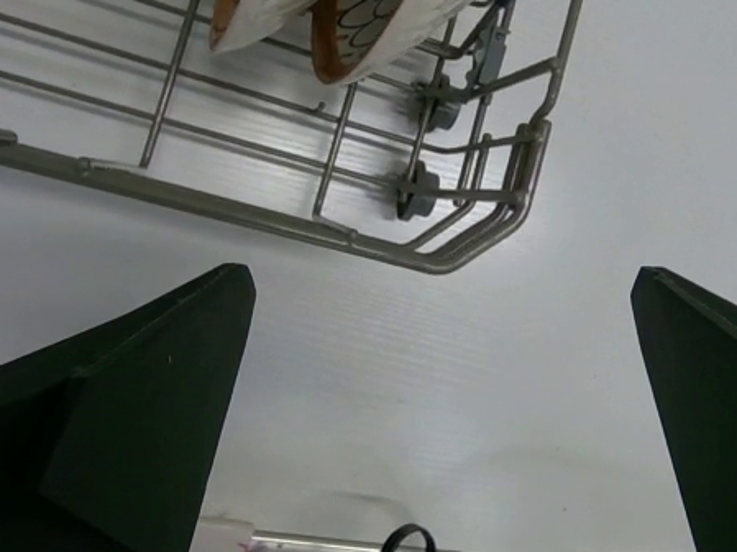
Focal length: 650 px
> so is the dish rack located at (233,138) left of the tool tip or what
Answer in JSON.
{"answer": true}
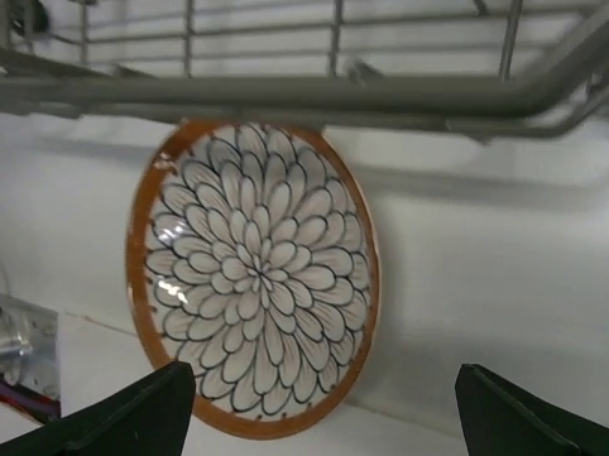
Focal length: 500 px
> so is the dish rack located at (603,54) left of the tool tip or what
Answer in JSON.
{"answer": false}
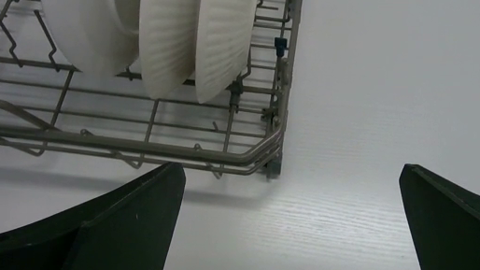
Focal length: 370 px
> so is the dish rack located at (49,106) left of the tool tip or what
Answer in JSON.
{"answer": true}
